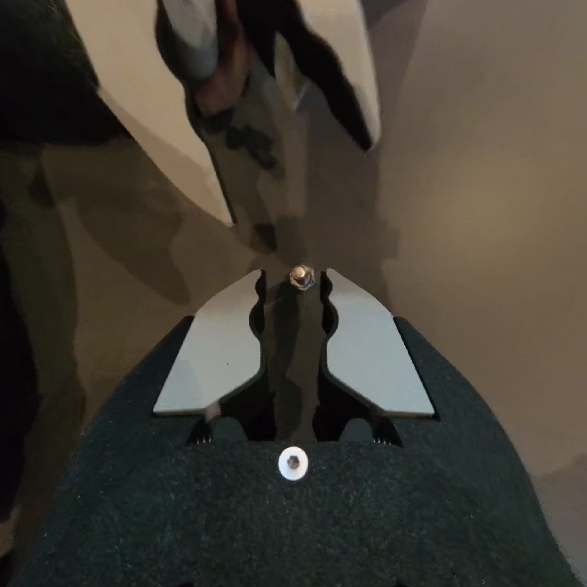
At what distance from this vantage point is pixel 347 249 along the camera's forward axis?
176mm

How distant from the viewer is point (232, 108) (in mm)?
186

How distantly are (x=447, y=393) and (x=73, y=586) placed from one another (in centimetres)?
8.0

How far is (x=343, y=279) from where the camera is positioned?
0.115 meters

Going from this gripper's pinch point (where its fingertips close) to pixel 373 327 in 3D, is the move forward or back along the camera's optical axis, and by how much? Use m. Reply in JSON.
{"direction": "back", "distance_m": 0.055}

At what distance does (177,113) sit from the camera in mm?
80

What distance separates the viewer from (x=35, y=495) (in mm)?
190

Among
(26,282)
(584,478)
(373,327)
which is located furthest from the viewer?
(26,282)

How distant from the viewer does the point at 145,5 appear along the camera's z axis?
7.7 centimetres

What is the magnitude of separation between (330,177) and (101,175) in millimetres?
179

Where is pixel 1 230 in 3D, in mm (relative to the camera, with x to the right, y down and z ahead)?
(-238, -51, 201)

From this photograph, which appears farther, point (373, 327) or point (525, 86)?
point (525, 86)

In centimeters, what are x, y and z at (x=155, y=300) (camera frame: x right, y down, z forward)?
(-10.5, 0.5, 18.8)

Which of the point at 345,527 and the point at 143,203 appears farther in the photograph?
the point at 143,203

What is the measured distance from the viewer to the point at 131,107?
3.10 inches

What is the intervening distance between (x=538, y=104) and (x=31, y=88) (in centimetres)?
34.7

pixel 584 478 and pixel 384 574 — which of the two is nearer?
pixel 384 574

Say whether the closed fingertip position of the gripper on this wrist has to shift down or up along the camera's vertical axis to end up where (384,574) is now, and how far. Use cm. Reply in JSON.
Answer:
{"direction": "down", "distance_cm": 5.2}

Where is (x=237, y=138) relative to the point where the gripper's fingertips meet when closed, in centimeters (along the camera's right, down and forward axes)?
(-4.2, -10.6, 4.3)

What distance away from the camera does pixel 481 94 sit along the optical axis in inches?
6.69

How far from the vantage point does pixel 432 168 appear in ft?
0.564

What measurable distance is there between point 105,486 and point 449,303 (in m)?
0.190

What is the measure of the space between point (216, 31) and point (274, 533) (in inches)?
7.65

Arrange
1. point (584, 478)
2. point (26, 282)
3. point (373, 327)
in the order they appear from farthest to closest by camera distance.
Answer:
point (26, 282) > point (584, 478) > point (373, 327)

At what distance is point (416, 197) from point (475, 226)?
4.4 centimetres

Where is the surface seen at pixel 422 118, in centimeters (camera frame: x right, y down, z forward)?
(9.1, -12.3, 17.3)

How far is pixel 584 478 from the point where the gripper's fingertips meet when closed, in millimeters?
226
